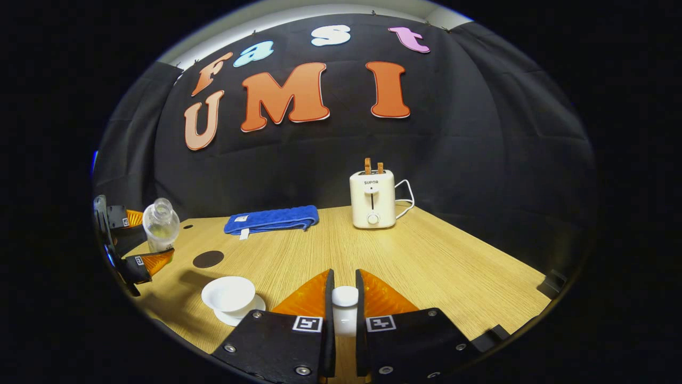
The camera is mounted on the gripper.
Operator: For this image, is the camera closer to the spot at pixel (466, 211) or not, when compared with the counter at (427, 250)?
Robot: no
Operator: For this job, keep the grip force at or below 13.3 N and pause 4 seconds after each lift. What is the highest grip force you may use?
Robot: The highest grip force I may use is 13.3 N.
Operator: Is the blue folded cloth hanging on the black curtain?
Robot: No, the blue folded cloth is lying on the table.
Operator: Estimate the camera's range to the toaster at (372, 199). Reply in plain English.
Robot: Roughly 44.7 cm.
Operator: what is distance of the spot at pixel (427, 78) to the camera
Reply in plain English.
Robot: About 51.6 cm.
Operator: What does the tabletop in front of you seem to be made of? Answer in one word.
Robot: Wood
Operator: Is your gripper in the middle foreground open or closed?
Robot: Closed around a white object
